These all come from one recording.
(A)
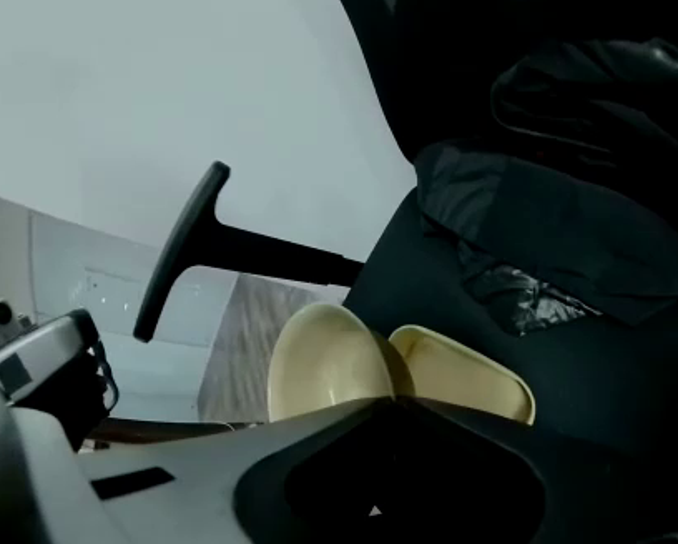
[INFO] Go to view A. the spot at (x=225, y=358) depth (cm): 267.2
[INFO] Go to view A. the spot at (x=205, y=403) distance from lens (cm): 313.4
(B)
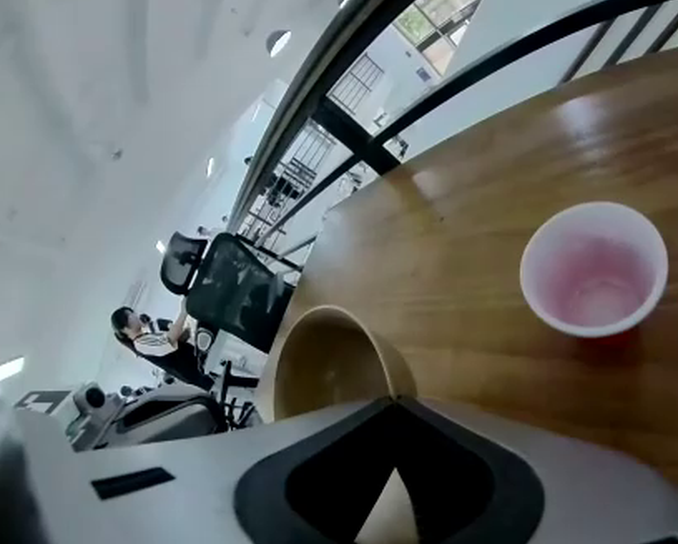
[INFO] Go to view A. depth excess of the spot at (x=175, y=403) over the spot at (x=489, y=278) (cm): 308.1
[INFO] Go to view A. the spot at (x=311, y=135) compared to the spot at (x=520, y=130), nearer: spot at (x=520, y=130)
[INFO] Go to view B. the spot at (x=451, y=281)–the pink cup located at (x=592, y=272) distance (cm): 15.0
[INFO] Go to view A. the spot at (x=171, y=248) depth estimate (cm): 29.2
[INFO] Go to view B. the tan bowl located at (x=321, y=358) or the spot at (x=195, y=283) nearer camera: tan bowl located at (x=321, y=358)
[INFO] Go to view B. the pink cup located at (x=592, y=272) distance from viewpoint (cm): 12.2
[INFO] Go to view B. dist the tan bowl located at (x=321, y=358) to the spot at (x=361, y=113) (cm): 587.1
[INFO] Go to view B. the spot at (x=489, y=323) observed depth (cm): 20.2
